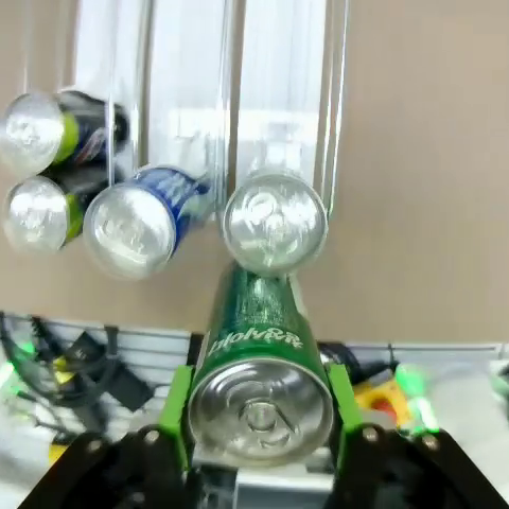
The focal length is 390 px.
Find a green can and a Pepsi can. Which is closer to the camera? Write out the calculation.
Green can: pixel (261, 402), depth: about 11.1 cm
Pepsi can: pixel (136, 223), depth: about 19.0 cm
Depths: 11.1 < 19.0
Answer: green can
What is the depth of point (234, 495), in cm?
59.1
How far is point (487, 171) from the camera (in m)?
0.312
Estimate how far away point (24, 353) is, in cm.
55.1
